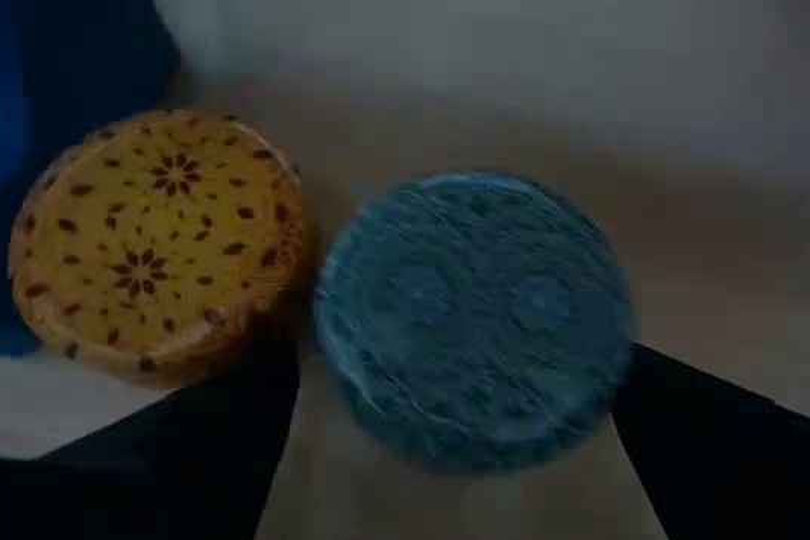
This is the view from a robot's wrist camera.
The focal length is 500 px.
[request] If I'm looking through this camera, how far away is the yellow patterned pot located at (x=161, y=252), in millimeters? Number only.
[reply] 101
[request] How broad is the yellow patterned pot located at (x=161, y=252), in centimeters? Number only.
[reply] 5.9
